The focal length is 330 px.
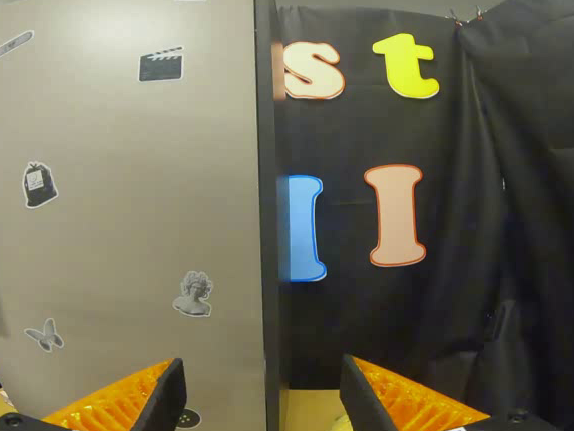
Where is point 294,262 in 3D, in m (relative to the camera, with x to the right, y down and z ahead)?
(0.019, 0.136, 0.814)

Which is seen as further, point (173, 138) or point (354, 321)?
point (354, 321)

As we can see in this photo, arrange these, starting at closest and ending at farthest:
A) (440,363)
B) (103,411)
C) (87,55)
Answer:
(103,411) < (87,55) < (440,363)

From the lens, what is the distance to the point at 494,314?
2.485 ft

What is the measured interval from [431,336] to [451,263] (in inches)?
10.35

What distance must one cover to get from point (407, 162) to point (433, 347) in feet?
2.096

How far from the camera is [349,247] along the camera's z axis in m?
0.860

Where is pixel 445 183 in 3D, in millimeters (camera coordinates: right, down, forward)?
(474, -110, 868)

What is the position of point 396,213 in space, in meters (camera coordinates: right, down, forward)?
(0.309, -0.007, 0.865)

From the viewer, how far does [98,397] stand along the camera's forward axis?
0.301 feet

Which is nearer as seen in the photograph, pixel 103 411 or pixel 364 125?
pixel 103 411

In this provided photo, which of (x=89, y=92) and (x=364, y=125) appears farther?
(x=364, y=125)

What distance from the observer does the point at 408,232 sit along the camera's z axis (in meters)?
0.866

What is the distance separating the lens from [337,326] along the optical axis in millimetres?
860

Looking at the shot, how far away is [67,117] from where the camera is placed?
0.277 m

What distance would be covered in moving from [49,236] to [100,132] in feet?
0.475

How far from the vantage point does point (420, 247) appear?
86.8cm

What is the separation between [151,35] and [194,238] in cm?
26.6

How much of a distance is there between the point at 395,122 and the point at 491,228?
44.3 centimetres

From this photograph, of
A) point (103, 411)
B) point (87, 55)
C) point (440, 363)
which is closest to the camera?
point (103, 411)

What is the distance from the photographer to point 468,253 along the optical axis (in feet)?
2.690

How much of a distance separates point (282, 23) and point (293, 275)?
2.929 ft

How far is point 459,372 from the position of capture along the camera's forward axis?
2.510 feet
